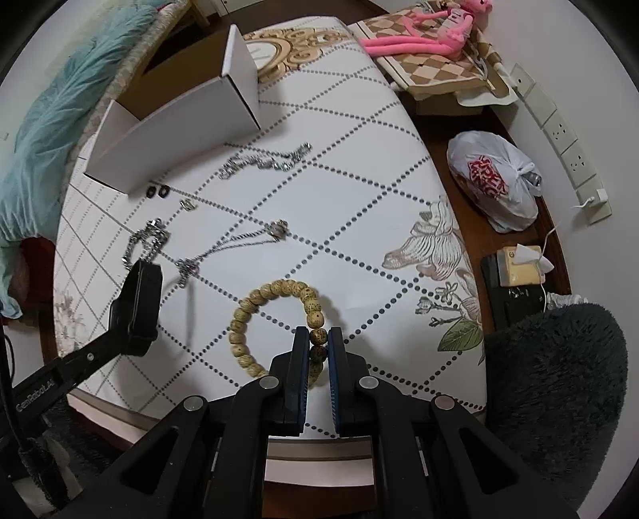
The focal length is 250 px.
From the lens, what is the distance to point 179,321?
175mm

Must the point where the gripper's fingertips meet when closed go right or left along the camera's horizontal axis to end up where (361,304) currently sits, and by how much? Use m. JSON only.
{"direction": "right", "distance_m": 0.027}

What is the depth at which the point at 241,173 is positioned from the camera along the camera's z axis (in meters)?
0.18

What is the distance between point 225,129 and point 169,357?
0.20 meters

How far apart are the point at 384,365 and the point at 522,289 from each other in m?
0.59

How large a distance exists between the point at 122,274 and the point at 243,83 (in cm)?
21.6

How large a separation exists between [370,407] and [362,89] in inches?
9.41

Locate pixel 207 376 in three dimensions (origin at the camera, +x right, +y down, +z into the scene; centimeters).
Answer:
(-8.4, 8.1, 16.4)

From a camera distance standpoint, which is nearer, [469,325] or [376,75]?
[469,325]

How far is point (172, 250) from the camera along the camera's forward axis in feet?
0.61

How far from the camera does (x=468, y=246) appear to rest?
1.808ft

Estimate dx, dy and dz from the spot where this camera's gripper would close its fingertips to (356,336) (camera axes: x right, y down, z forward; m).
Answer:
(0.023, 0.004, 0.021)

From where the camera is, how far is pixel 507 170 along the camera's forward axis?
0.39m

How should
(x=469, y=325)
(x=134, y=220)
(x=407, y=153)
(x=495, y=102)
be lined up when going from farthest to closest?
(x=495, y=102) → (x=134, y=220) → (x=407, y=153) → (x=469, y=325)

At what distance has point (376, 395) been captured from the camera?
6.7cm

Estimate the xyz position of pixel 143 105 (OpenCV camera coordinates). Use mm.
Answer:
(-220, -210, 198)

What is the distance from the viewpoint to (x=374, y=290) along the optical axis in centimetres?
15.2

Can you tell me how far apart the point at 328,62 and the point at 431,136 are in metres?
0.57

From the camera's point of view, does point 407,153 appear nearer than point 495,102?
Yes

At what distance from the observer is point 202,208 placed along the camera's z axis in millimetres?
187

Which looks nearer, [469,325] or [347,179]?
[469,325]

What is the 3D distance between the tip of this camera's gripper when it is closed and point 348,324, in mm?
30

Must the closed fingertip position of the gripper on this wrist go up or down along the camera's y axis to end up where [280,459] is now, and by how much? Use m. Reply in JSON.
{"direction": "down", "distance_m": 0.105}

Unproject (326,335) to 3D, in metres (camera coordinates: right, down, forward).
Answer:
(0.005, 0.034, 0.128)

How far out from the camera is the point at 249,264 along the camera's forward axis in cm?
17.1

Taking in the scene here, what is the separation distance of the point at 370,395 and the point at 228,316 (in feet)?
0.42

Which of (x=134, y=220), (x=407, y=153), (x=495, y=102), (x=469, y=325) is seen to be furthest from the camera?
(x=495, y=102)
